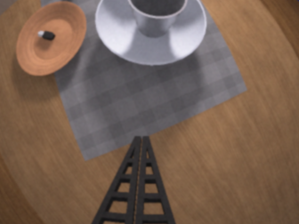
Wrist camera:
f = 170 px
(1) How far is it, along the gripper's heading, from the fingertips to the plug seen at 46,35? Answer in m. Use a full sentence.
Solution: The forward offset of the plug seen at 46,35 from the gripper's fingertips along the tool axis is 0.210 m.
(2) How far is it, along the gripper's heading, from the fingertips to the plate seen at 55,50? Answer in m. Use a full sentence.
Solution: The forward offset of the plate seen at 55,50 from the gripper's fingertips along the tool axis is 0.205 m.
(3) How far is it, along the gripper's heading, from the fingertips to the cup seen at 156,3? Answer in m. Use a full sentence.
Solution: The forward offset of the cup seen at 156,3 from the gripper's fingertips along the tool axis is 0.238 m.
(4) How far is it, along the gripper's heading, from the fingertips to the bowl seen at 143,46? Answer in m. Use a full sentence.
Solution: The forward offset of the bowl seen at 143,46 from the gripper's fingertips along the tool axis is 0.216 m.
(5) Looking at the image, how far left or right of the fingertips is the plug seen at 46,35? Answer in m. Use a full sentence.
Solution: To line the gripper up with the plug seen at 46,35, it needs to move 0.206 m left.
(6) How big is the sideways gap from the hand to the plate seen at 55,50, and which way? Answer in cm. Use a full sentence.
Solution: The side-to-side move that centers the gripper on the plate seen at 55,50 is 18.5 cm left.
